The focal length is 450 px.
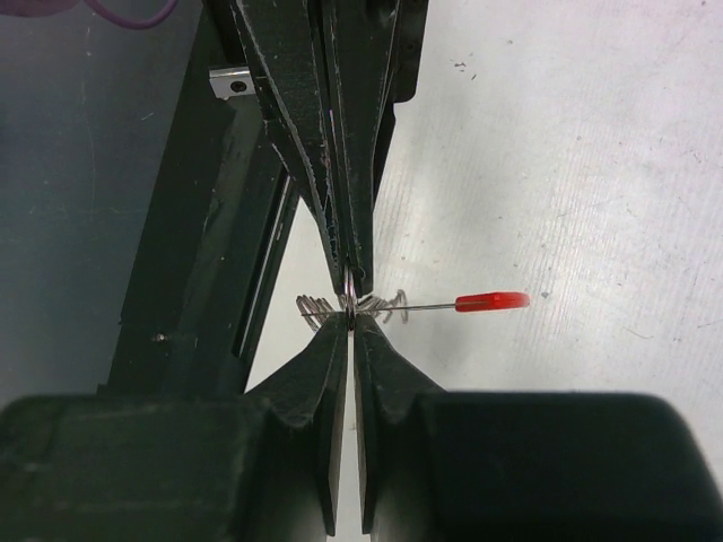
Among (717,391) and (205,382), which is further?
(205,382)

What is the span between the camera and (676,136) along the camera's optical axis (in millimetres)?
322

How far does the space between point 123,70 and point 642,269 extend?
0.528 metres

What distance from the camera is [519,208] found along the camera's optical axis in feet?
1.148

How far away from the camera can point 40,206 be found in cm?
49.5

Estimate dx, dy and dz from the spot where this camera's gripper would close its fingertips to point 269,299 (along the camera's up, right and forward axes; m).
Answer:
(-0.009, -0.080, 0.261)

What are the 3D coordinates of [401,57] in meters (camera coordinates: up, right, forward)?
(0.076, 0.015, 0.158)

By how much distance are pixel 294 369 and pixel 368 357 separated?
18 millimetres

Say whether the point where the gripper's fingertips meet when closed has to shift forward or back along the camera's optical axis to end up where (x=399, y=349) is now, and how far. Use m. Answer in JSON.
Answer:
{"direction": "forward", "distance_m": 0.221}

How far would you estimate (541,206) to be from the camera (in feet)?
1.133

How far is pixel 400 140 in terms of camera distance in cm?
38.1

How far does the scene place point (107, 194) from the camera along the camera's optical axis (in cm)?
46.7

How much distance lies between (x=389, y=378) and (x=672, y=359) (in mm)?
316

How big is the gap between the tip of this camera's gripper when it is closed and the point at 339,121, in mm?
65

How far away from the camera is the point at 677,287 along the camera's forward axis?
0.316 m

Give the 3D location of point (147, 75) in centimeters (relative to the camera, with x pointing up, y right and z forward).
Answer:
(20.4, -22.2, 46.2)

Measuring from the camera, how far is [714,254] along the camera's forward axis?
311mm

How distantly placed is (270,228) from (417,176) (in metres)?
0.143

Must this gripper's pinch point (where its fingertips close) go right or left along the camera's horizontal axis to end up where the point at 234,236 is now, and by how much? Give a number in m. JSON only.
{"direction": "left", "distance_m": 0.115}

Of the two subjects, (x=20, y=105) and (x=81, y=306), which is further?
(x=20, y=105)

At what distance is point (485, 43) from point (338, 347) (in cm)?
34.3

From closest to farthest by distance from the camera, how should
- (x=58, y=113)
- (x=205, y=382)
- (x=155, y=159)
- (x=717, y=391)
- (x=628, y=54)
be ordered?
(x=717, y=391) < (x=628, y=54) < (x=205, y=382) < (x=155, y=159) < (x=58, y=113)

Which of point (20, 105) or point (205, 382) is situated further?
point (20, 105)

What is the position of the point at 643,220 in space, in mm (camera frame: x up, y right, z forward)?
(36, 209, 325)

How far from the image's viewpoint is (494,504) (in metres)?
0.029

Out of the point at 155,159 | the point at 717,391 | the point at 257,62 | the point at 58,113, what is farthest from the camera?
the point at 58,113

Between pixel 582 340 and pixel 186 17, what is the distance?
0.481 m
